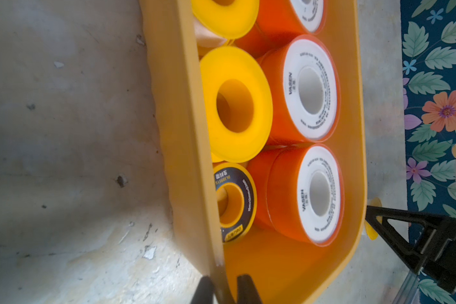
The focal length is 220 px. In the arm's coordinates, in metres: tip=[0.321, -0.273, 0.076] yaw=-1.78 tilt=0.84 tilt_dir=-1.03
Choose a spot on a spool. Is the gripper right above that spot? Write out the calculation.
Spool: at (236, 87)
Spot straight below the gripper: (170, 250)
Offset right in the picture ≈ 0.013 m
Offset up in the picture ≈ 0.090 m
Picture right, in the arm's axes = (cos(yaw), sin(yaw)) = (cos(-1.78), sin(-1.78)) = (-0.208, -0.978)
Picture up, in the arm's axes = (-sin(yaw), cos(yaw)) = (0.978, -0.208)
Move = offset right × picture right + offset up × picture up = 0.013 × (-0.208, -0.978) + 0.090 × (0.978, -0.208) = (0.085, -0.031) m
Target = tip + move = (0.321, -0.273) + (0.085, -0.031) = (0.406, -0.304) m
Length of the move = √(0.085² + (-0.031)²) = 0.090 m
Lined up (within 0.02 m)? 0.090 ≥ 0.02, so no
